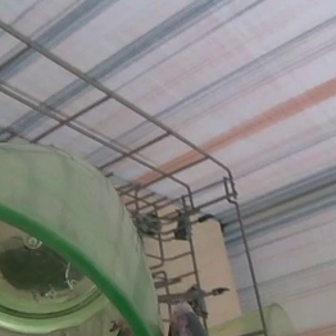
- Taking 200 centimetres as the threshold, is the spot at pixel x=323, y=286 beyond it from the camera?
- nope
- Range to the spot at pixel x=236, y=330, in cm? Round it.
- I'd say 70 centimetres.
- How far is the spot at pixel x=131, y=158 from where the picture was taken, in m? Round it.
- Maybe 0.75 metres.
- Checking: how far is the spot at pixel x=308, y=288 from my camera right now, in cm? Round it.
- 95 centimetres, roughly.
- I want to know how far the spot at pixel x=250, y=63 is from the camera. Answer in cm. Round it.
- Approximately 62 centimetres.
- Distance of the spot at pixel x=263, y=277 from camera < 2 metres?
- yep
